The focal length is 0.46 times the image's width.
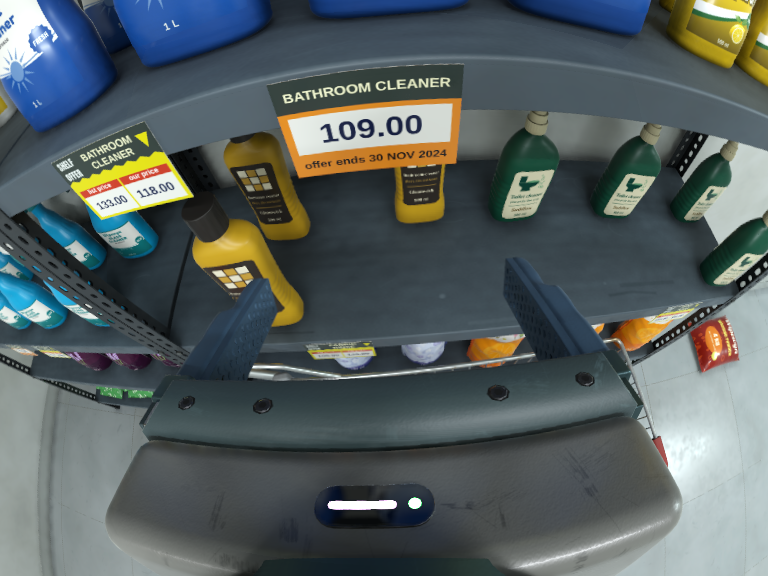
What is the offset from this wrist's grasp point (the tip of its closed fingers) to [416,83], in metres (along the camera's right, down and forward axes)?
(0.015, -0.103, -0.005)

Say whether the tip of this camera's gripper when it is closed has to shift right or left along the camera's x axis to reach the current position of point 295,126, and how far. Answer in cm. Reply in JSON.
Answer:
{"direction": "left", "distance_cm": 5.1}

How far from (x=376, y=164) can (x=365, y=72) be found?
64 millimetres

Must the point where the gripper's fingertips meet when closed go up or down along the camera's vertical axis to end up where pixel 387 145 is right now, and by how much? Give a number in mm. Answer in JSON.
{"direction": "up", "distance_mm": 83}

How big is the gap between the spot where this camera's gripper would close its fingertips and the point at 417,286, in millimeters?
357

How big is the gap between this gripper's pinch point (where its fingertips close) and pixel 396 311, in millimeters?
339

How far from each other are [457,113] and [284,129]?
3.81 inches

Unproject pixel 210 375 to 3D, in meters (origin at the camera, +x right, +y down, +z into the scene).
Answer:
(-0.055, 0.028, 0.101)

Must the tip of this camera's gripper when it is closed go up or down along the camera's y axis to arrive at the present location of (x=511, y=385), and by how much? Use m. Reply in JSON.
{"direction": "down", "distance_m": 0.022}

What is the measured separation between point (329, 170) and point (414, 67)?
86 millimetres

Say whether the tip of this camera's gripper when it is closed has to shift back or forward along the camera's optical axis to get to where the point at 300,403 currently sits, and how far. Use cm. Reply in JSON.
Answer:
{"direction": "back", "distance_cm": 9.3}

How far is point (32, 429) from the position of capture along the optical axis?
1.146 meters

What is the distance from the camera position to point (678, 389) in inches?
47.00

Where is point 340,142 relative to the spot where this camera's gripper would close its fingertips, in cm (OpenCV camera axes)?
(-2.7, -8.3, 2.8)

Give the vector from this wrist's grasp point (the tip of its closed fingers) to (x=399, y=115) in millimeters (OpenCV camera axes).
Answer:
(7, -93, 13)

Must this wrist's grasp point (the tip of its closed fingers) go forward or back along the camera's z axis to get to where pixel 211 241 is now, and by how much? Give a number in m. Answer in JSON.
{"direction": "forward", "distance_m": 0.153}

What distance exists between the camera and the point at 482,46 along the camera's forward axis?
14.9 cm

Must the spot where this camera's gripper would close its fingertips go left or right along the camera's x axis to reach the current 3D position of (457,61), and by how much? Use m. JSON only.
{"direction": "right", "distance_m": 0.035}

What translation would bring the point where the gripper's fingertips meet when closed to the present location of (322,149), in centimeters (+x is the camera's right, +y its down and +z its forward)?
(-3.8, -8.1, 3.1)

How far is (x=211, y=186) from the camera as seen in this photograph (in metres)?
0.674
